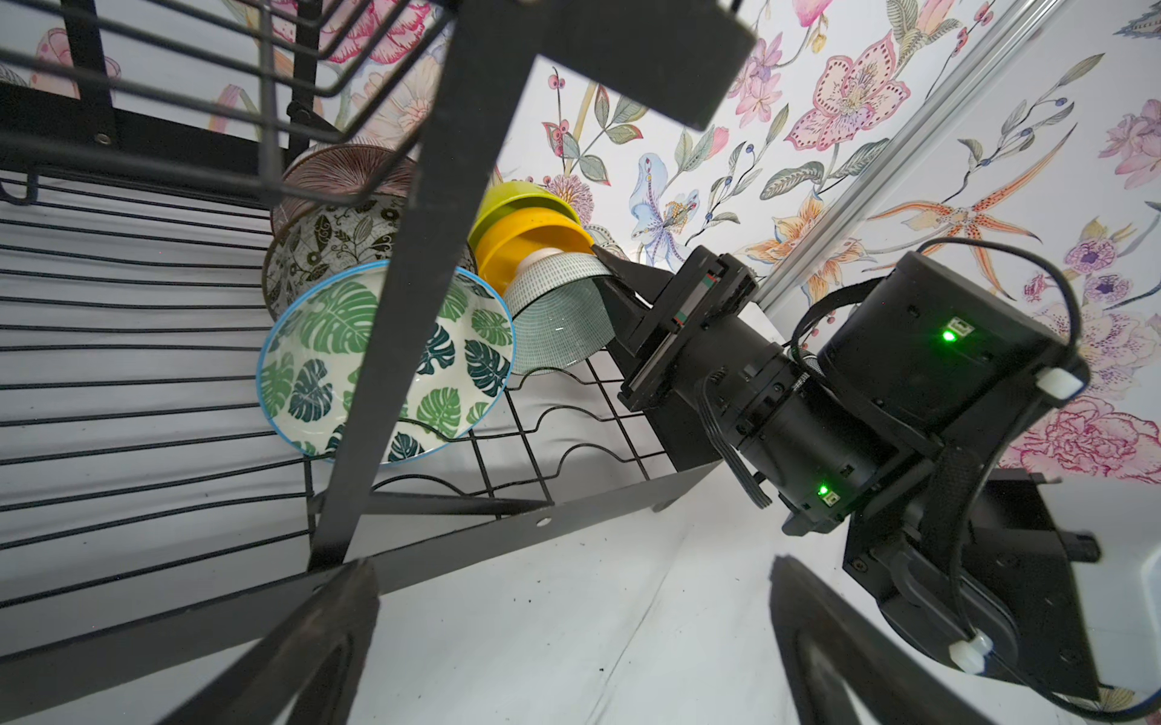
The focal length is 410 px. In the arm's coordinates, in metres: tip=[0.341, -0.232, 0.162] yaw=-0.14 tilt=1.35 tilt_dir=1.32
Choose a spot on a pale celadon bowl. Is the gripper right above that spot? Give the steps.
Pale celadon bowl: at (552, 315)
Where the gripper would land: (418, 724)
Gap right in the picture: about 0.030 m
Gap up in the picture: about 0.233 m
Picture right, in the arm's axes = (cos(yaw), sin(yaw)) = (cos(-0.14), sin(-0.14)) = (0.990, -0.140)
Picture up, in the arm's axes = (-sin(yaw), cos(yaw)) = (0.140, 0.990)
Move = gap right * picture right + gap up * picture up = 0.030 * (0.990, -0.140) + 0.233 * (0.140, 0.990) = (0.062, 0.226) m
New position = tip + move = (0.341, -0.232) + (0.062, 0.226) = (0.403, -0.006) m
Length of the move = sqrt(0.062^2 + 0.226^2) = 0.234 m
Lined up (within 0.02 m)? 0.234 >= 0.02, so no
